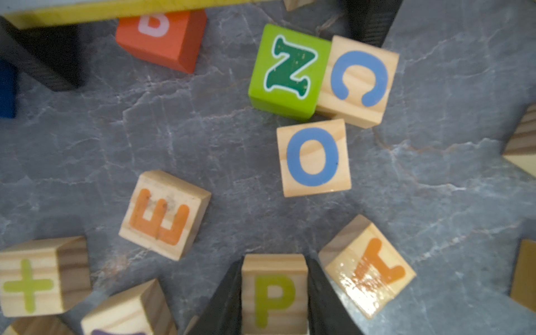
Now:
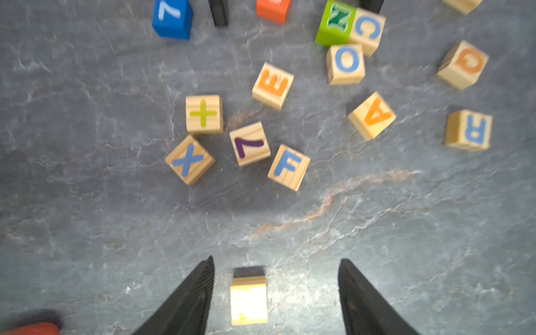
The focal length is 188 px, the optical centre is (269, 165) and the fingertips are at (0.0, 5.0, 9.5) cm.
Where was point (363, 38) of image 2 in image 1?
[348, 104]
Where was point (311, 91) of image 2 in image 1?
[249, 207]
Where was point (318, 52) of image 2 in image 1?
[262, 127]
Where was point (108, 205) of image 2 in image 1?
out of view
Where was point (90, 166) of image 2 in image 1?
out of view
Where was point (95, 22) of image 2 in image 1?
out of view
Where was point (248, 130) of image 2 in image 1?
[114, 316]
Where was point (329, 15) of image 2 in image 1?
[269, 65]
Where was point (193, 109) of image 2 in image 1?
[10, 277]
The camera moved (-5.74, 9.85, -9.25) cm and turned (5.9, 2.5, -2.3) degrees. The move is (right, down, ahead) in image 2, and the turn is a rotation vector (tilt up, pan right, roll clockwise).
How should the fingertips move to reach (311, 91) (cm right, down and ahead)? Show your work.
In image 1: (249, 207)
Lens distortion: small
Corrected for the turn = (249, 207) rotated by (-5.9, -2.5, 2.3) degrees = (238, 227)
Parallax in y = 227 - 91 = 136 px
Pixels from centre = 227 - 165 = 62 px
Depth = (focal length * move down - pixels from centre * move ahead) / parallax = (188 * 9.85 - 62 * (-9.25)) / 136 = (1851.8 - (-573.5)) / 136 = 2425.3 / 136 = 17.8 cm
Right of the camera ≈ 3.9 cm
Down from the camera ≈ -6.5 cm
Offset = (right, down, depth) - fingertips = (3.9, -6.5, 17.8) - (0.0, 5.0, 9.5) = (3.9, -11.5, 8.3) cm
If I closed now, would that point be between the fingertips? no
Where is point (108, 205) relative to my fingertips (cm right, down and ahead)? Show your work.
In image 1: out of view, so can't triangulate
Depth ≈ 17.3 cm
Right of the camera ≈ -14.9 cm
Down from the camera ≈ 3.5 cm
Offset = (right, down, depth) - fingertips = (-14.9, 3.5, 17.3) - (0.0, 5.0, 9.5) = (-14.9, -1.5, 7.8) cm
If I closed now, would that point be between the fingertips? no
